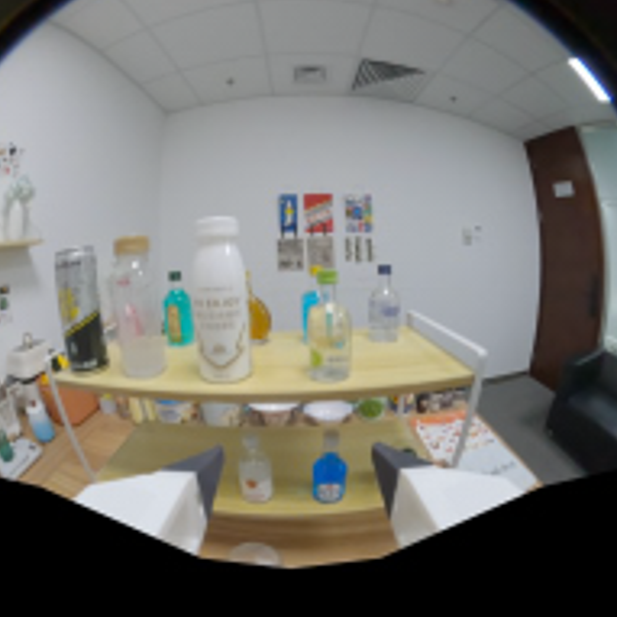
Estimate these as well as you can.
<question>What's the camera depth reading for the spot at (424, 240), in inches?</question>
<answer>79.9 in.</answer>
<question>Depth check: which is nearer the camera, the spot at (266, 334) or the spot at (121, 366)?</question>
<answer>The spot at (121, 366).</answer>
<question>What depth does the camera see the spot at (218, 434) at, in inches?</question>
<answer>16.6 in.</answer>
<question>am i right that the spot at (250, 466) is further from camera than the spot at (376, 117)</question>
<answer>Nope.</answer>
<question>depth of the spot at (82, 298)
Give it in inches.</question>
<answer>9.0 in.</answer>
<question>How far is it from the spot at (218, 434) over to the spot at (424, 240), in inches?</question>
<answer>81.2 in.</answer>
